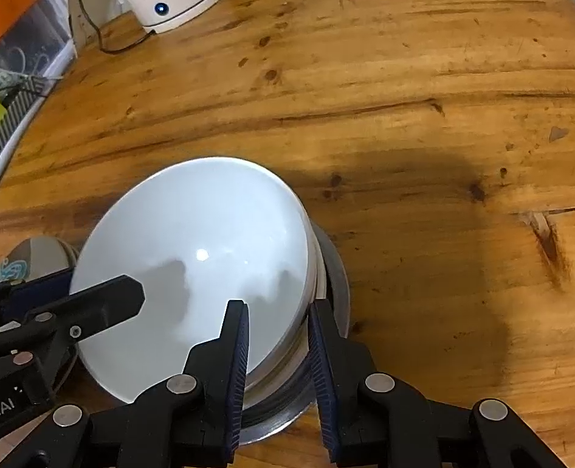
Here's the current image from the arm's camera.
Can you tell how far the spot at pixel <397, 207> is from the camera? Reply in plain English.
The camera's distance to the spot at pixel <397, 207> comes out to 8.4 inches.
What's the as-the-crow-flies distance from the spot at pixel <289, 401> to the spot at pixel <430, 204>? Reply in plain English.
The spot at pixel <289, 401> and the spot at pixel <430, 204> sit about 5.3 inches from each other.
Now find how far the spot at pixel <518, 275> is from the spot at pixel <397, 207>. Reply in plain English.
A straight line from the spot at pixel <397, 207> to the spot at pixel <518, 275> would be 3.2 inches long.
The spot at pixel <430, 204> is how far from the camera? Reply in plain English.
The spot at pixel <430, 204> lies at roughly 8.2 inches from the camera.
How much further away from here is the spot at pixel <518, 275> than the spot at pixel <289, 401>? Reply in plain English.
The depth of the spot at pixel <518, 275> exceeds that of the spot at pixel <289, 401> by 1.0 inches.
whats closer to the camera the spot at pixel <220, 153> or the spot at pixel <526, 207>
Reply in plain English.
Of the spot at pixel <220, 153> and the spot at pixel <526, 207>, nearest the camera position is the spot at pixel <526, 207>.
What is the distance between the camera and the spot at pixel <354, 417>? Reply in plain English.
From where the picture was taken, the spot at pixel <354, 417> is about 2.9 inches away.
